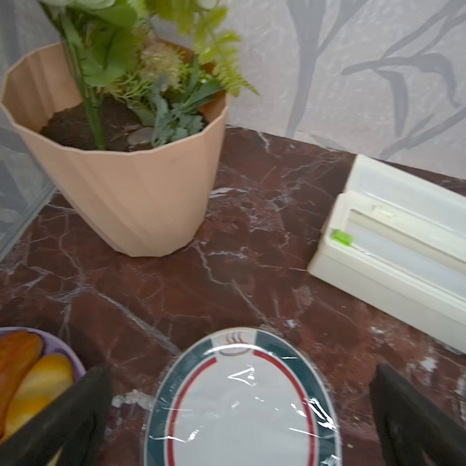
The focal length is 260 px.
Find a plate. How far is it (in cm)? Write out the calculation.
Position in the image: (245, 408)
Edges: (156, 396), (328, 396)
Size in the image = 328 - 156 = 172 px
Physical size ~ 17.6 cm
Distance from the camera = focal length * physical size / size in the image = 260 * 17.6 / 172 = 26.6 cm
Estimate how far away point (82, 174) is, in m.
0.20
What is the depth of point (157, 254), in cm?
34.5
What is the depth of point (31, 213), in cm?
36.7
